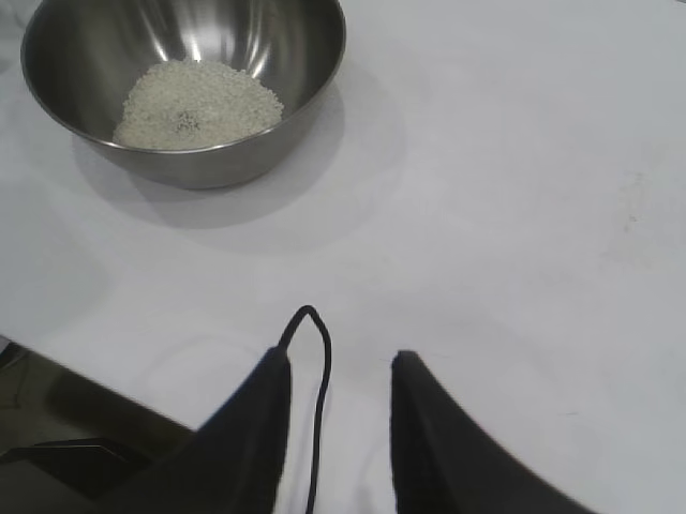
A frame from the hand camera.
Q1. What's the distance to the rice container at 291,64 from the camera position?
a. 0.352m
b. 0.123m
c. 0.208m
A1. a

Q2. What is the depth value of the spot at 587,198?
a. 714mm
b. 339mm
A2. b

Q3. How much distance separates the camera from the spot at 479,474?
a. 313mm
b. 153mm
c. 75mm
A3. c

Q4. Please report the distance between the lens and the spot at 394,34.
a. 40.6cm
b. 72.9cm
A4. a

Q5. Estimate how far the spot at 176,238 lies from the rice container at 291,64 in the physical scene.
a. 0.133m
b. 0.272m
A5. a

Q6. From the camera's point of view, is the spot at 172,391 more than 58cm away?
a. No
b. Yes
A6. a

